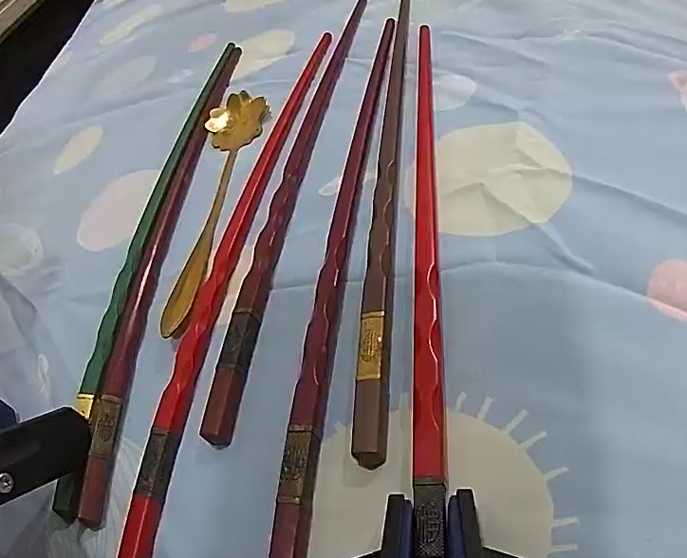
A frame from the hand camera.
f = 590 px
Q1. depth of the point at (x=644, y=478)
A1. About 110 mm.

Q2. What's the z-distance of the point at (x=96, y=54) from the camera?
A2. I'd estimate 401 mm.

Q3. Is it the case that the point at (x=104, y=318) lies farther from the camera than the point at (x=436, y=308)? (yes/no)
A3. yes

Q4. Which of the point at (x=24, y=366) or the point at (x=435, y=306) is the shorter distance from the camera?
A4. The point at (x=435, y=306) is nearer the lens.

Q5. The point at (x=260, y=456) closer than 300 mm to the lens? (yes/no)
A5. yes

